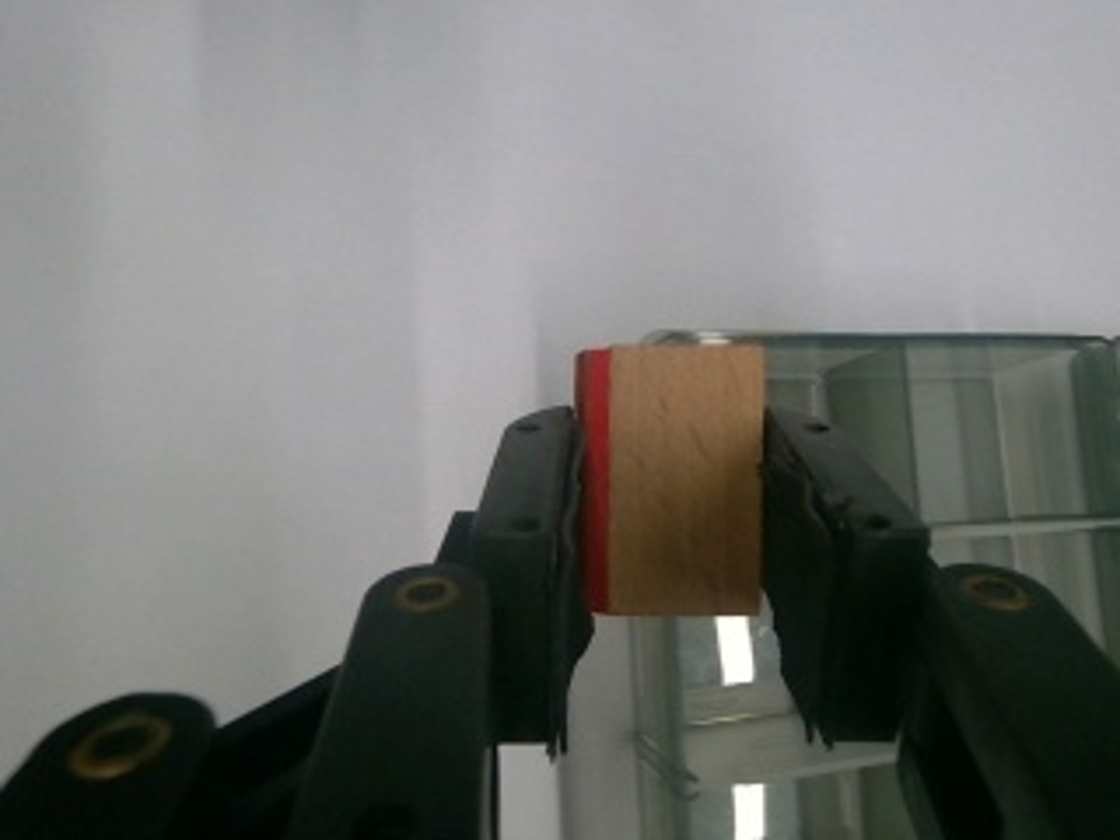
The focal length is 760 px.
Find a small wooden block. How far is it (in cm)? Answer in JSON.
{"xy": [670, 400], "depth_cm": 8.5}
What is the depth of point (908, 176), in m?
0.242
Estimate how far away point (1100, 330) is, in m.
0.253
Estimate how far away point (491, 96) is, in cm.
21.1
